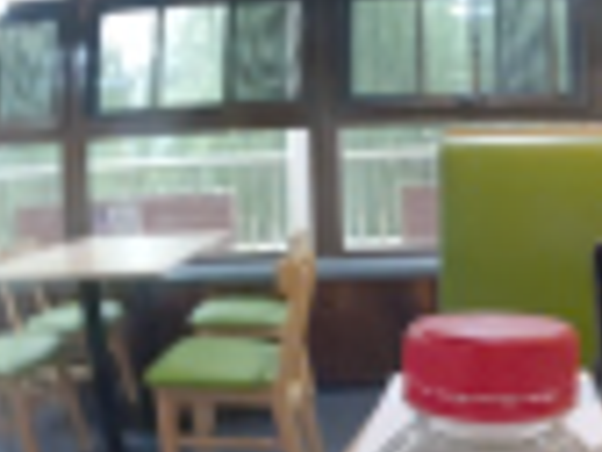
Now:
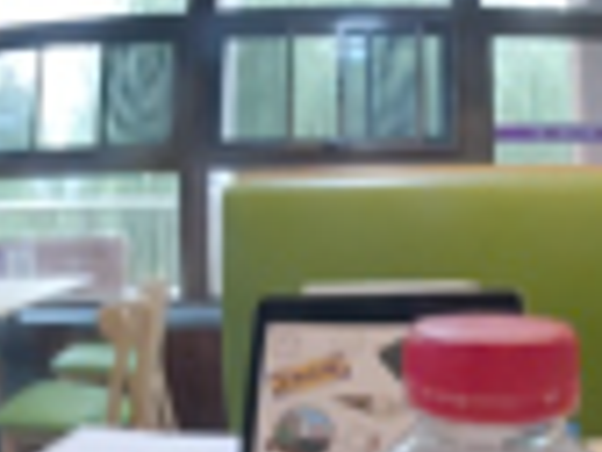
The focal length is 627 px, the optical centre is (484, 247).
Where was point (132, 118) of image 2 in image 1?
[259, 75]
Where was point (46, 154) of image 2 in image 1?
[169, 111]
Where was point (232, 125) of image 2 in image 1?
[362, 82]
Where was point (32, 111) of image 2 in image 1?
[153, 70]
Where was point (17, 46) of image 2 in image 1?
[133, 7]
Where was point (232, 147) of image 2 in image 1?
[363, 103]
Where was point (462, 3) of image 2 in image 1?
out of view
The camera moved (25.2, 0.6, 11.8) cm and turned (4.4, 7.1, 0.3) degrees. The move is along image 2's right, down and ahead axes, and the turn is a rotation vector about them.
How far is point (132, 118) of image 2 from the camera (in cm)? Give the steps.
Same point in image 1: (259, 75)
Lens distortion: too large to triangulate
Depth by eye ~ 268.5 cm
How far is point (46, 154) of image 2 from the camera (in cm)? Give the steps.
Same point in image 1: (169, 111)
Lens distortion: too large to triangulate
Depth by eye ~ 253.1 cm
